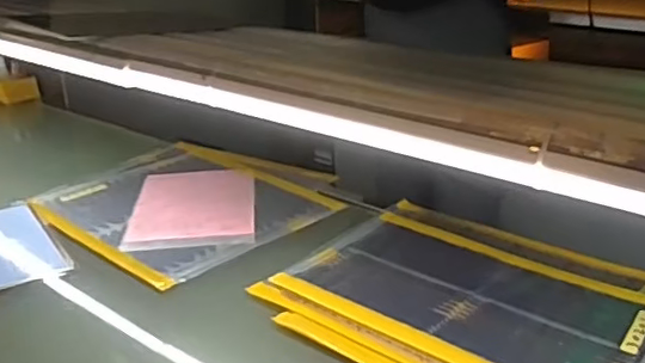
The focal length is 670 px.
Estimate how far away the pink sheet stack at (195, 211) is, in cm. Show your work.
Endpoints: (127, 221), (255, 211)
Actual size ~ 24.0 cm
Size in the image = sqrt((255 - 127)**2 + (221 - 211)**2) = 128 px
Distance = focal length * actual size / size in the image = 670 * 24.0 / 128 = 125.6 cm
